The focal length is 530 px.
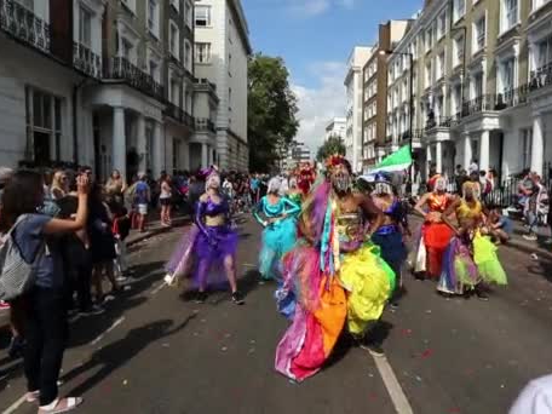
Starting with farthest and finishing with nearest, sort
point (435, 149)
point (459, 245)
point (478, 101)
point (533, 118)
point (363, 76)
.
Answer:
point (363, 76)
point (435, 149)
point (478, 101)
point (533, 118)
point (459, 245)

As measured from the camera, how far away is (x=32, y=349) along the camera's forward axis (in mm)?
4059

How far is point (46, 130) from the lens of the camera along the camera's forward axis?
17856 millimetres

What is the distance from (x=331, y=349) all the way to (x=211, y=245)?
3.22 metres

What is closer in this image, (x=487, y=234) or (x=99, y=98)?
(x=487, y=234)

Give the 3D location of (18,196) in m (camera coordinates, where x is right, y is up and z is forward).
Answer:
(-1.83, 0.07, 3.86)

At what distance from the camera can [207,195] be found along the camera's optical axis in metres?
7.57

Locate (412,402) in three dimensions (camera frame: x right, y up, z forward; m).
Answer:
(1.05, -1.51, 4.00)

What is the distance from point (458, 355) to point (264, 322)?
227 cm

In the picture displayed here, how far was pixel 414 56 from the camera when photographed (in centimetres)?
4330

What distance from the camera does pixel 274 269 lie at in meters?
8.37

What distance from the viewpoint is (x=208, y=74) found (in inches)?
1782

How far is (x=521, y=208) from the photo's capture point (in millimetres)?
18262

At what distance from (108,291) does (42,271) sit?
443cm

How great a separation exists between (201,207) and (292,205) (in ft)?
4.46

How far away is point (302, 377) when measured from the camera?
14.8 feet

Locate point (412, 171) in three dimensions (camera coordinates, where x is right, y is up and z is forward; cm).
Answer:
(1047, 275, 3989)

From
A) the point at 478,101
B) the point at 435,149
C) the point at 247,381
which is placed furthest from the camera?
the point at 435,149

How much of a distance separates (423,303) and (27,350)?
497cm

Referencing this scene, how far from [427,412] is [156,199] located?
21.4m

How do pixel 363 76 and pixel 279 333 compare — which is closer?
pixel 279 333

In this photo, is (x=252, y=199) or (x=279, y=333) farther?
(x=252, y=199)

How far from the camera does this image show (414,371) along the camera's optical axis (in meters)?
4.64
